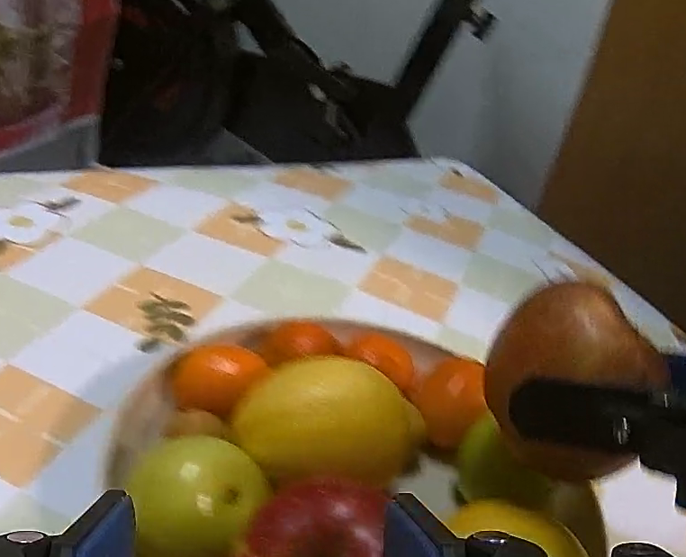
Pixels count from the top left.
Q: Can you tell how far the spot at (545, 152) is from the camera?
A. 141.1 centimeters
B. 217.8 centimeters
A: A.
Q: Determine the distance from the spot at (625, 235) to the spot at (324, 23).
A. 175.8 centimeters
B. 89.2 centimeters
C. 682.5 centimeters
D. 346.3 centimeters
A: B.
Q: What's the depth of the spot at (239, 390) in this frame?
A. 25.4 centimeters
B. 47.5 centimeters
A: A.
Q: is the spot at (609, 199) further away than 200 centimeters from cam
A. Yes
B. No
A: B.
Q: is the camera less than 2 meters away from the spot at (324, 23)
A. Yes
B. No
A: A.
